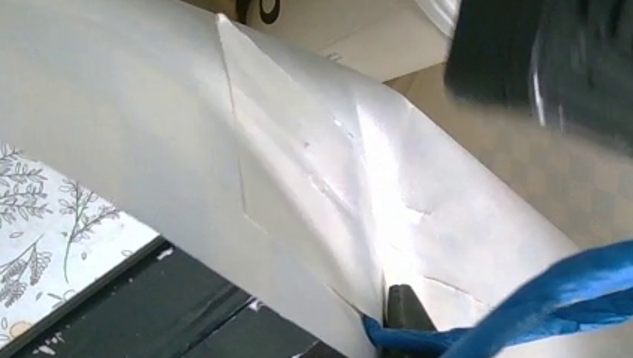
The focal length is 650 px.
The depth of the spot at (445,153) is 8 in.
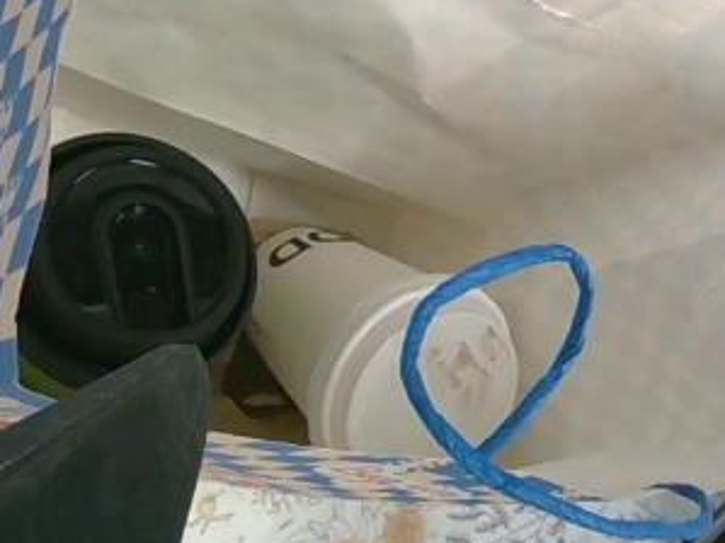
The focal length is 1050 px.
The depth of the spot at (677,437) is 15 in.
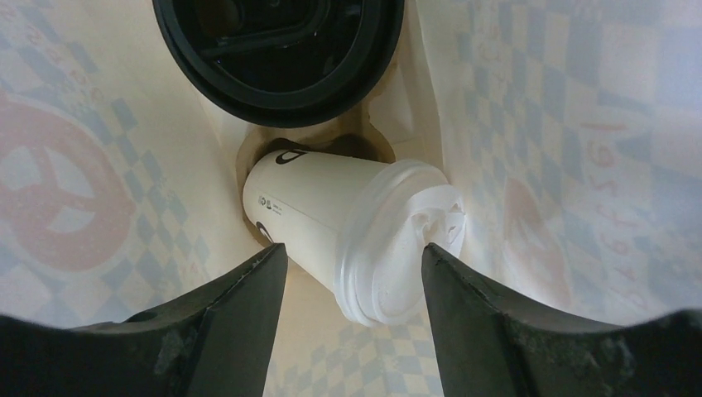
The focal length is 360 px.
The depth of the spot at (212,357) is 3 in.
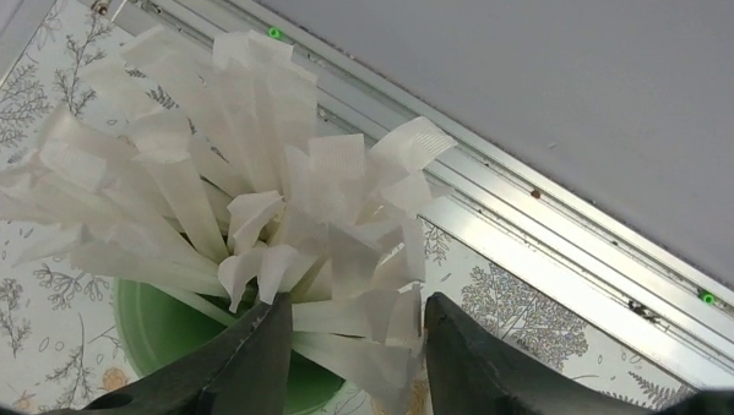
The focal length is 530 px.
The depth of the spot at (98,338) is 14 in.
